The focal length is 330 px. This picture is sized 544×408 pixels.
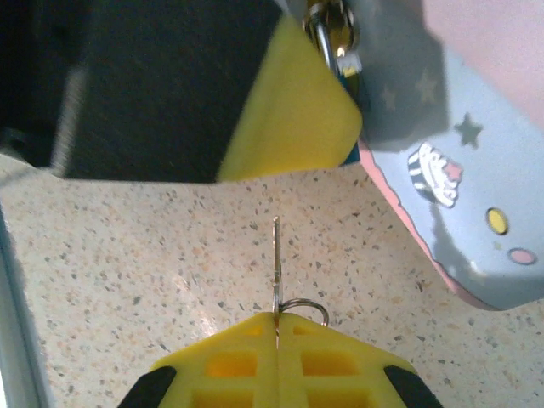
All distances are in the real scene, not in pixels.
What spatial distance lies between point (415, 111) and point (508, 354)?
0.098 metres

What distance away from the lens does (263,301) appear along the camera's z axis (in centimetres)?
15.0

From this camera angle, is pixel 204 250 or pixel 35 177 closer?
pixel 204 250

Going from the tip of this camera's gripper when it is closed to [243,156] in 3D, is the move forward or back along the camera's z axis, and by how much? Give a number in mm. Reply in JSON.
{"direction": "back", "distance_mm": 24}

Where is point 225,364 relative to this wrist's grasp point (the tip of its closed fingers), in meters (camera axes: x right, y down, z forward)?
(-0.012, 0.000, -0.021)

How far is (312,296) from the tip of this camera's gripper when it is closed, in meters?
0.054

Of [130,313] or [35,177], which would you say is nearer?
[130,313]

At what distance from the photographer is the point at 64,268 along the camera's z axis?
0.194m

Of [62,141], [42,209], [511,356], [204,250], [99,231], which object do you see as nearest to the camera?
[62,141]

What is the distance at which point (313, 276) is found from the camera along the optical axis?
147 mm

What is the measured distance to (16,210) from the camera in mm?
225

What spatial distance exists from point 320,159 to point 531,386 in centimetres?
10.8

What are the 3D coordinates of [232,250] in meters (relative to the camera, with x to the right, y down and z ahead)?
(-0.020, 0.021, 0.163)

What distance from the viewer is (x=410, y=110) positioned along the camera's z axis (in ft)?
0.256

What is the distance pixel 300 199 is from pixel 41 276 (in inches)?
6.45

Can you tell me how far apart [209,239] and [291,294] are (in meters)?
0.051

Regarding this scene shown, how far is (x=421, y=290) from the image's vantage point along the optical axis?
132 mm

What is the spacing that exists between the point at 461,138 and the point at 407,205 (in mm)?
35

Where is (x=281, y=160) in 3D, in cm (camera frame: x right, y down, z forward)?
(0.2, -1.1, 7.6)

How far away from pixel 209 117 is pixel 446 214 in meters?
0.062

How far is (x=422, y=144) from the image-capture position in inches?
3.13

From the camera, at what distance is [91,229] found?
19.7 centimetres

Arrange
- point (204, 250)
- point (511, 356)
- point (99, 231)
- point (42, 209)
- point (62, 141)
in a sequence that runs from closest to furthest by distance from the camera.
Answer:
point (62, 141) → point (511, 356) → point (204, 250) → point (99, 231) → point (42, 209)

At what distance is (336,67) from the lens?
0.086m

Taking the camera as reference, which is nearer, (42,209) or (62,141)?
(62,141)

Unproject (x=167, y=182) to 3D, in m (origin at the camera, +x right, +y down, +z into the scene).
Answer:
(-0.022, -0.005, 0.069)

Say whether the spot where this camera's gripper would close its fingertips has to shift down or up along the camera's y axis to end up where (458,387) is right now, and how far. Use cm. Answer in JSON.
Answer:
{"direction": "down", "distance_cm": 3.0}
